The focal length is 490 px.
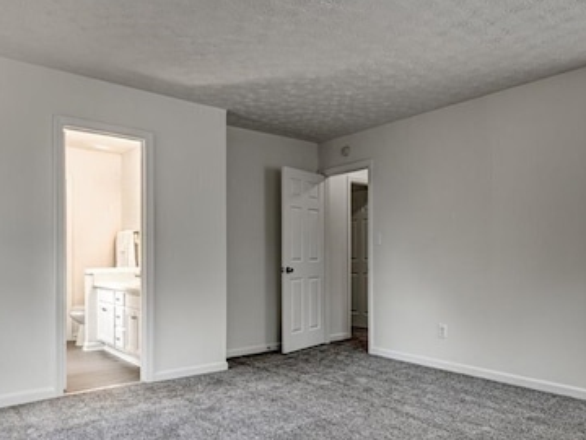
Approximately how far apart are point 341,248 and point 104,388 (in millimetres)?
3414

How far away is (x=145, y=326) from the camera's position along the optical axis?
4203 mm

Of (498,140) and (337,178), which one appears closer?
(498,140)

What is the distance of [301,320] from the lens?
5.62m

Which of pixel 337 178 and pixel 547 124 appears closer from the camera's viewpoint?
pixel 547 124

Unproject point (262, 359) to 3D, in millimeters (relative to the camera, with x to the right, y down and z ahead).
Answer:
(-310, 1472, 5096)

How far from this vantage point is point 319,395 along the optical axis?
3706 millimetres

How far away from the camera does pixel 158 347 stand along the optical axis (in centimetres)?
423

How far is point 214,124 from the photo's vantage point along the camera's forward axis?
4.77m

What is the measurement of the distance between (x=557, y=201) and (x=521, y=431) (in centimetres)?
184

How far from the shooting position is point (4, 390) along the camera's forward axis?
3.52 metres

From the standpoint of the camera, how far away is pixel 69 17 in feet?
10.0

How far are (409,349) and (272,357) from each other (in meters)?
1.44

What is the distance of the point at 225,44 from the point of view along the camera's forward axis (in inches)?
135

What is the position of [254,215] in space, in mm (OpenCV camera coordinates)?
(-422, -28, 5652)

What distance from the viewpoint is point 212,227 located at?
4.65 metres

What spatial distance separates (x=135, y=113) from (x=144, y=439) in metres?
2.64

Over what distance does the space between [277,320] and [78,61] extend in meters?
3.32

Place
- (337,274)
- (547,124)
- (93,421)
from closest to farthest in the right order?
(93,421) → (547,124) → (337,274)

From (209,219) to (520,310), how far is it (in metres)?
2.84

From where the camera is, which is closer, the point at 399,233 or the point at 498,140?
the point at 498,140

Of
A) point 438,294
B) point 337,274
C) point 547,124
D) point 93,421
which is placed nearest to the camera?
point 93,421

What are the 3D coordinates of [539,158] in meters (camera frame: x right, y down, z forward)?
(1.99, -0.48, 3.93)
